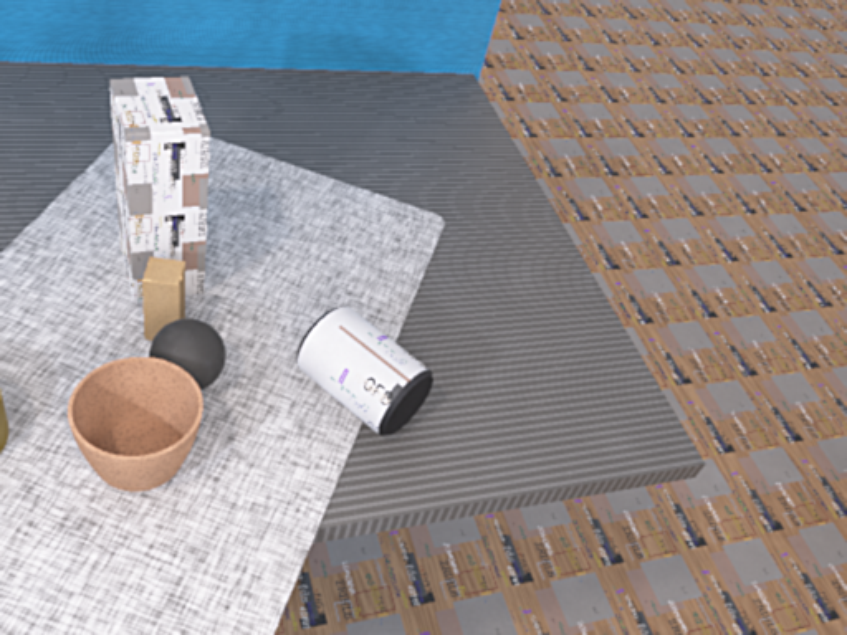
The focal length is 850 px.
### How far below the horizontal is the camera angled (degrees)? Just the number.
45

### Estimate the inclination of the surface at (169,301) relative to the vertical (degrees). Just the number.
0

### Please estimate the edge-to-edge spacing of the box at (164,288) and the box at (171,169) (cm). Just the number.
2

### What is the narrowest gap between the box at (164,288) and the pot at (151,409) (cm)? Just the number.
8

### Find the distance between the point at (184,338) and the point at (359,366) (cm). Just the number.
15

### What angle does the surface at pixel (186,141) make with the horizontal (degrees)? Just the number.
90

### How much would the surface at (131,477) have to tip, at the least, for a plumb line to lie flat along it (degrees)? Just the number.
12

